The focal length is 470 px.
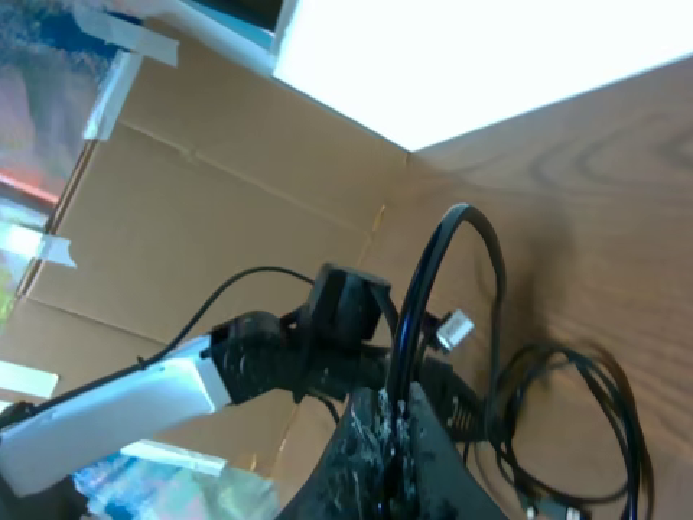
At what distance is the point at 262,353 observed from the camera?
16.02 inches

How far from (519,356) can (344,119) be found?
28.42 inches

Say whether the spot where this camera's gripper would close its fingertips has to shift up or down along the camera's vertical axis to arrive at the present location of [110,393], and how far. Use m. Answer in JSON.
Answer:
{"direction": "down", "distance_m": 0.073}

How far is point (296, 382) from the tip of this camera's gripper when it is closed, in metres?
0.334

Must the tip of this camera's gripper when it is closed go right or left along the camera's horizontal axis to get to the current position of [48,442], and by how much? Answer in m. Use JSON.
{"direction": "left", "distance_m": 0.237}

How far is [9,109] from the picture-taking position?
2.946ft

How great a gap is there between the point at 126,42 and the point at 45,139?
0.782 ft

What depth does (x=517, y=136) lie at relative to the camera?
0.665m

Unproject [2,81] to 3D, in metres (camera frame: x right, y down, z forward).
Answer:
(-0.624, -0.325, 0.890)

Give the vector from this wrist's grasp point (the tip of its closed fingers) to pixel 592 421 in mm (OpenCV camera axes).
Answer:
(194, 97, 272)

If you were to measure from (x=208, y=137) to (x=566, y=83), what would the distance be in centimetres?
69.0

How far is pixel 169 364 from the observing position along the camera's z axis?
0.401 meters

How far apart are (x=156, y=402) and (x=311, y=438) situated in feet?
1.956

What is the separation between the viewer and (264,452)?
42.72 inches

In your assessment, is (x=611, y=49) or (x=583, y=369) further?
(x=611, y=49)

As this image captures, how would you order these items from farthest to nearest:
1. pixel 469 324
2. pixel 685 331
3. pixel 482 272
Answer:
pixel 482 272 → pixel 469 324 → pixel 685 331

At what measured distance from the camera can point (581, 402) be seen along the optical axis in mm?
384

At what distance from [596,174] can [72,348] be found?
38.82 inches

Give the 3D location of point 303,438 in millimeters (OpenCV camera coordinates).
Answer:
(-85, 366, 971)

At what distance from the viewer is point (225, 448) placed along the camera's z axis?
1.064 metres

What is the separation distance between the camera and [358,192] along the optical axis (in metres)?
1.069

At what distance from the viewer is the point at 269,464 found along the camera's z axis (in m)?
1.091

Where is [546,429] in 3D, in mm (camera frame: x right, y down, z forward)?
(180, 152, 407)

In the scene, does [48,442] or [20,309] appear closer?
[48,442]

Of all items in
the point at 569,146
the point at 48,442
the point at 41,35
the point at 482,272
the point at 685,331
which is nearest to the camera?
the point at 685,331

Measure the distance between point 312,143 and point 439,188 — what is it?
0.325 m
